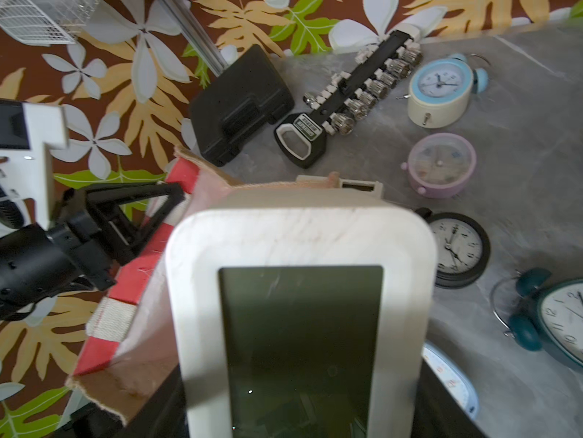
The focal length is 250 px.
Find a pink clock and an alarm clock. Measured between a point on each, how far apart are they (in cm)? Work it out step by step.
Pink clock: at (439, 166), depth ≈ 35.7 cm
Alarm clock: at (444, 83), depth ≈ 36.9 cm
Difference in the image plane ≈ 12.0 cm
Depth difference = 36.9 - 35.7 = 1.2 cm
Straight-line distance = sqrt(difference in the image plane^2 + depth difference^2) = sqrt(12.0^2 + 1.2^2) = 12.1 cm
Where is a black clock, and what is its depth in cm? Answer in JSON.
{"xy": [461, 236], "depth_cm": 30.8}
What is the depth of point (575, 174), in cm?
30.7
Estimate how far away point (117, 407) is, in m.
0.209
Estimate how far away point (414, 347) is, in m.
0.068
